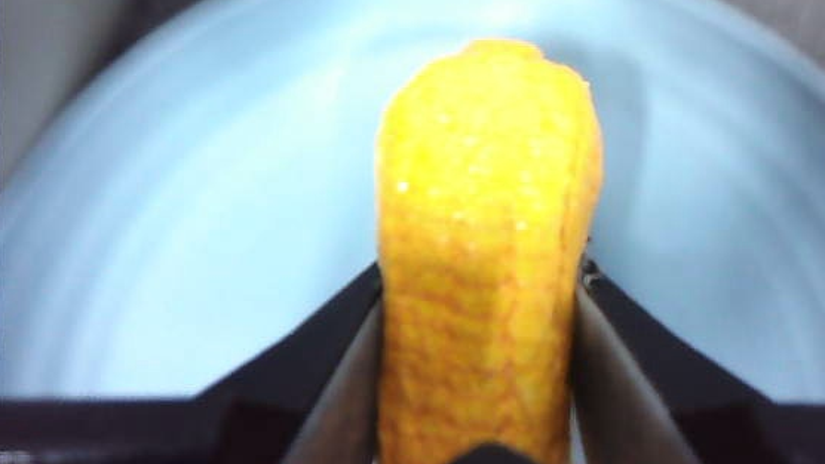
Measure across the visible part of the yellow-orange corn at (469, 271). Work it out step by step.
Actual size ≈ 3.3 cm
Opposite edges: (380, 271), (577, 271)
Size in the image = 577 - 380 = 197 px
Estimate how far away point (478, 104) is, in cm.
10.8
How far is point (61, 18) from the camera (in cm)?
14.0
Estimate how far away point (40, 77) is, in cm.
14.0
